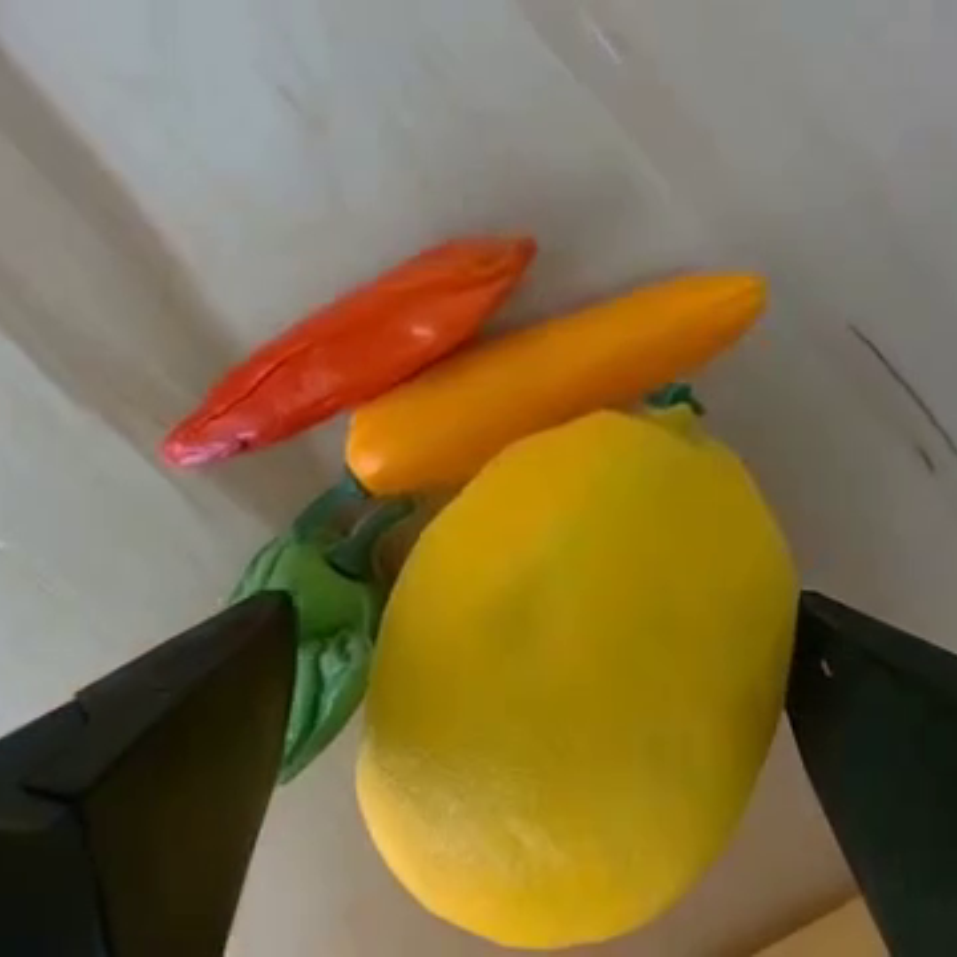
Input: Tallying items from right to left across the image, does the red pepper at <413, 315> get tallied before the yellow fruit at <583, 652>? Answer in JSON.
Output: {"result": "no"}
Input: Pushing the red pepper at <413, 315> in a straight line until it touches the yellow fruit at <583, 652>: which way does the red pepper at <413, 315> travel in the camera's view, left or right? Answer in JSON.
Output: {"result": "right"}
